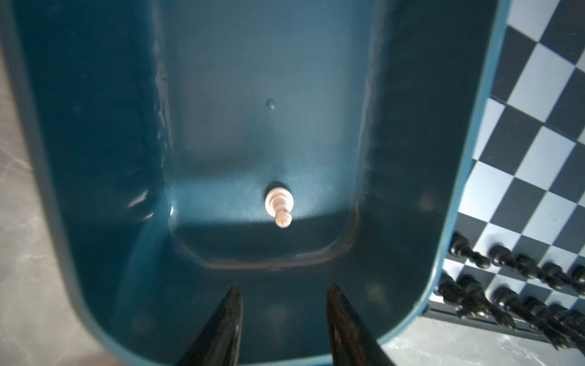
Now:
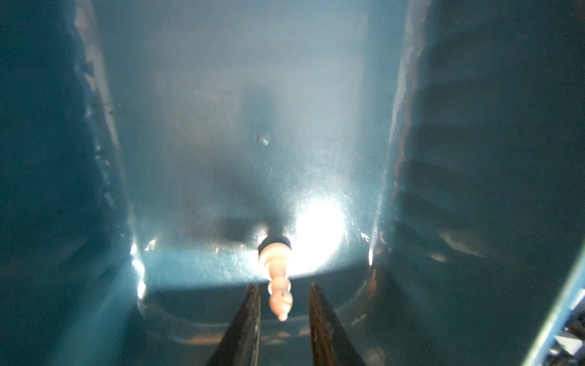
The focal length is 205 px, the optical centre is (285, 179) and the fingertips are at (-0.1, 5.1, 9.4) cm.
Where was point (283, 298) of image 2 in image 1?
[285, 213]
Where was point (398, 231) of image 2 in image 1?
[371, 179]
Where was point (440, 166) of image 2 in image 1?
[396, 122]
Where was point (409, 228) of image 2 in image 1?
[378, 174]
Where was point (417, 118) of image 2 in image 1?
[382, 90]
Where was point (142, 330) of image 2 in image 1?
[173, 250]
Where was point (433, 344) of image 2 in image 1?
[395, 251]
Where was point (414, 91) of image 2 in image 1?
[379, 74]
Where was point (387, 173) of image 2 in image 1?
[362, 134]
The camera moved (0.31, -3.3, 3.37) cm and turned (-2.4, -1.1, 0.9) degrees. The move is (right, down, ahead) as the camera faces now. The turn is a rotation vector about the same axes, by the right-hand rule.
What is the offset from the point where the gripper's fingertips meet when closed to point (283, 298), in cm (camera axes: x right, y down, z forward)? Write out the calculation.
Same point in image 1: (285, 213)
Lens distortion: small
Corrected for the turn = (285, 213) rotated by (2.4, 1.1, -0.9) degrees = (289, 204)
Shift in y = 204 − 298 = -94 px
Pixels from centre = 204 − 179 = 25 px
Depth = (focal length × move down − pixels from centre × move ahead) / shift = (205 × (-3.3) − 25 × 3.37) / (-94) = (-676.5 − 84.25) / (-94) = -760.75 / (-94) = 8.1 cm
Right of the camera ≈ -0.1 cm
Down from the camera ≈ 4.4 cm
From the fingertips = (right, down, depth) − fingertips = (-0.1, 4.4, 8.1) − (-0.1, 5.1, 9.4) = (0.0, -0.7, -1.3) cm
Between the fingers? maybe
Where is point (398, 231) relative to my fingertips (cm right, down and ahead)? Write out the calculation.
Same point in image 1: (371, 179)
Lens distortion: small
Corrected for the turn = (371, 179) rotated by (2.4, 1.1, -0.9) degrees = (376, 169)
Shift in y = 169 − 231 = -62 px
Pixels from centre = 169 − 179 = -10 px
Depth = (focal length × move down − pixels from centre × move ahead) / shift = (205 × (-3.3) − (-10) × 3.37) / (-62) = (-676.5 − (-33.7)) / (-62) = -642.8 / (-62) = 10.4 cm
Right of the camera = (x − centre x) × depth / focal length = (398 − 285) × 10.4 / 205 = 5.7 cm
Down from the camera = (y − centre y) × depth / focal length = (231 − 179) × 10.4 / 205 = 2.6 cm
From the fingertips = (right, down, depth) − fingertips = (5.7, 2.6, 10.4) − (-0.1, 5.1, 9.4) = (5.8, -2.5, 1.0) cm
Between the fingers? no
